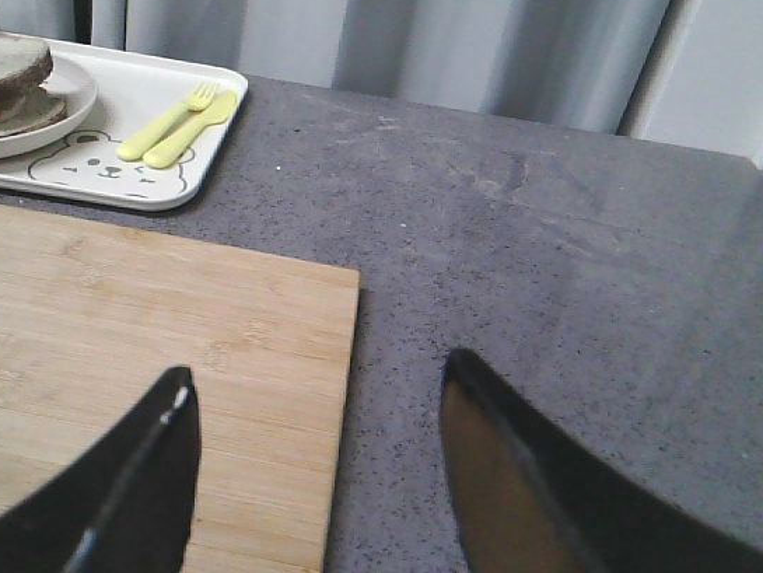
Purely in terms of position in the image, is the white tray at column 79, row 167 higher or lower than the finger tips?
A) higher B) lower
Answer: A
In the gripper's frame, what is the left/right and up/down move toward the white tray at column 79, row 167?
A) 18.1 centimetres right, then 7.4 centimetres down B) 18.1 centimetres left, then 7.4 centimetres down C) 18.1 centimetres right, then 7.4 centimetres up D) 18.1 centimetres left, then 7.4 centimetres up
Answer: B
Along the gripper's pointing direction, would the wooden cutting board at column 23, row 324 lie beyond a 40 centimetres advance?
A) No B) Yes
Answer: A
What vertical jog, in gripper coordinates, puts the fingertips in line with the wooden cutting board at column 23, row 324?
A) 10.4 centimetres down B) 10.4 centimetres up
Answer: A
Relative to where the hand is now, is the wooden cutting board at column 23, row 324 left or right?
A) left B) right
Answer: A
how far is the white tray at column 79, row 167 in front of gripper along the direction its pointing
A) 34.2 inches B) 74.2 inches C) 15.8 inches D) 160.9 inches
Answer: C
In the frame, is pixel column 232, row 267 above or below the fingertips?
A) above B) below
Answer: A
